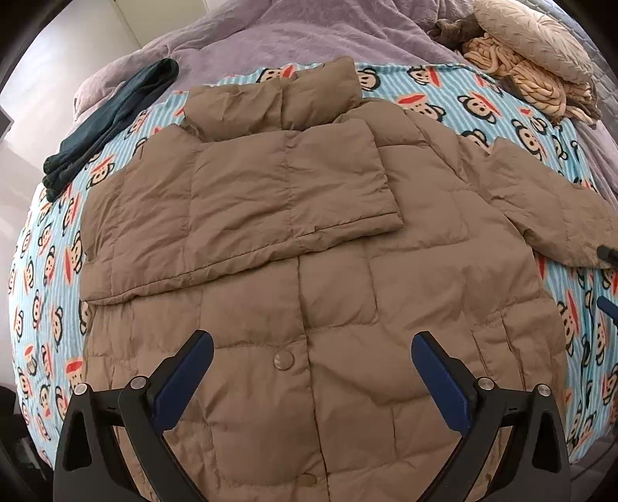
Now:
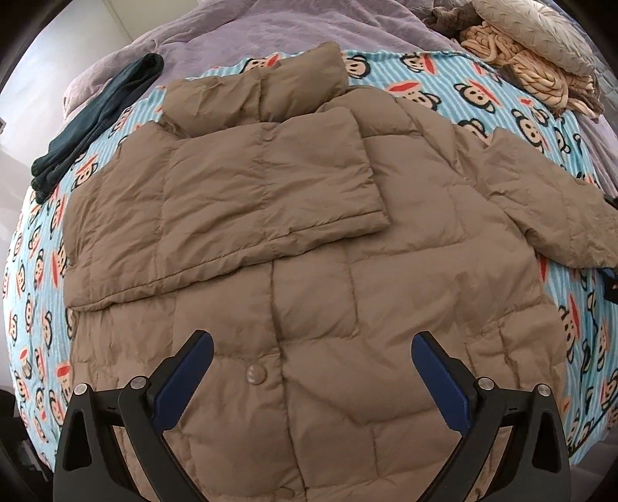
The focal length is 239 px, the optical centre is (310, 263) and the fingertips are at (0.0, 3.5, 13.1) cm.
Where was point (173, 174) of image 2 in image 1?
[201, 175]
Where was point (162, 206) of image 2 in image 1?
[189, 204]
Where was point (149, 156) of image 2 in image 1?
[175, 157]
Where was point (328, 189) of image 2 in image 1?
[348, 192]
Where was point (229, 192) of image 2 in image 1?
[256, 193]
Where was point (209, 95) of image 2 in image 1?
[233, 102]
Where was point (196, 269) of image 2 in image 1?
[225, 262]
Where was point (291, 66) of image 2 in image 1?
[309, 78]
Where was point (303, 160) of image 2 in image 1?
[324, 166]
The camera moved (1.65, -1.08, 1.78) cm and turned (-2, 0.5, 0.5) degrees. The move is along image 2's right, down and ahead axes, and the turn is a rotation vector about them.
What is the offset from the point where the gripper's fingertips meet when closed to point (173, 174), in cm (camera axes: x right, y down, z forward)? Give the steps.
Match in image 1: (201, 175)
Lens distortion: too large to triangulate
Depth by eye ≈ 18.3 cm
Right of the camera ≈ -12.6 cm
Down from the camera ≈ -8.2 cm
Offset = (right, down, depth) − fingertips = (-12.6, -8.2, 18.3) − (0.0, 3.5, 13.1) = (-12.6, -11.7, 5.2) cm
If I closed now, would that point be between the fingertips? no
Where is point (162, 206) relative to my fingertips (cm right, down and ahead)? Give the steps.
Match in image 1: (189, 204)
Lens distortion: too large to triangulate
Depth by eye ≈ 17.6 cm
Right of the camera ≈ -13.1 cm
Down from the camera ≈ -5.0 cm
Offset = (right, down, depth) − fingertips = (-13.1, -5.0, 17.6) − (0.0, 3.5, 13.1) = (-13.1, -8.5, 4.5) cm
If I closed now, would that point be between the fingertips? no
